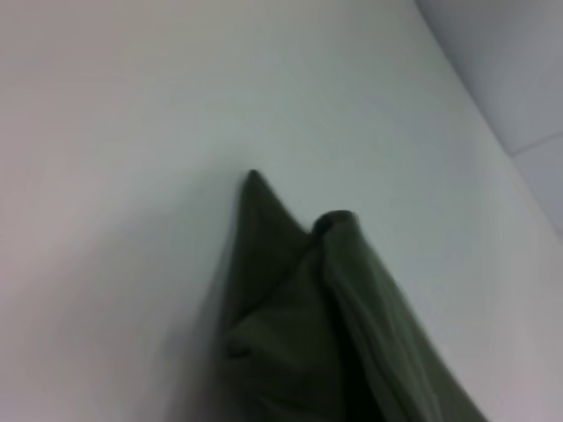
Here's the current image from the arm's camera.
the point at 208,167 camera distance - 11.3 in
the point at 179,248 depth estimate - 9.6 in
measured depth of the point at 31,185 - 7.7 in
additional distance the point at 252,272 beyond the point at 196,306 - 1.6 in
estimated 3D distance, the point at 179,248 to the point at 466,139 - 26.0 in
the point at 473,374 camera distance - 18.6 in
